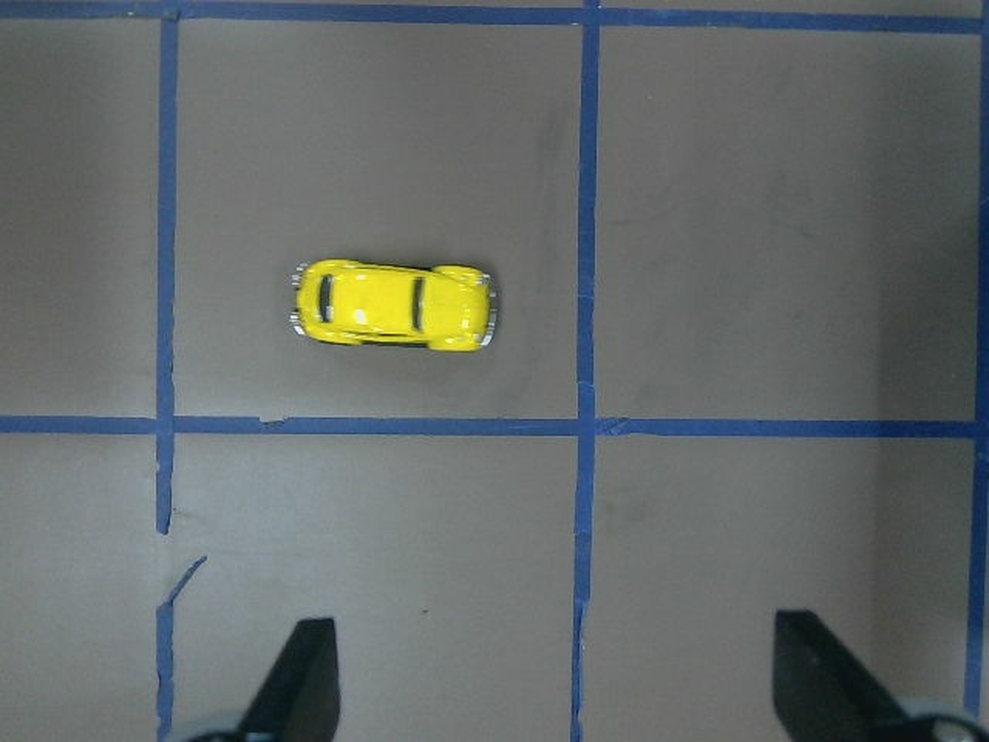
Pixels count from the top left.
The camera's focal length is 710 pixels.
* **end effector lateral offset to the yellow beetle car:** Left by 9 cm
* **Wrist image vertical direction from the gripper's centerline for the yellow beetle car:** Up
